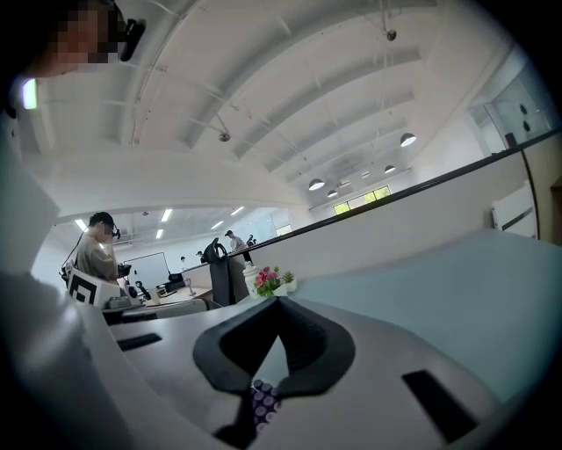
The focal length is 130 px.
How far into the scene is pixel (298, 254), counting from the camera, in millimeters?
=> 673
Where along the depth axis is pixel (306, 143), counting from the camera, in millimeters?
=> 3721
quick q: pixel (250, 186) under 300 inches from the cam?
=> yes
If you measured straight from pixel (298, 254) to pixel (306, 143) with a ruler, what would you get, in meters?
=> 4.225
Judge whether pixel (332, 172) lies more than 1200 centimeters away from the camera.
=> no
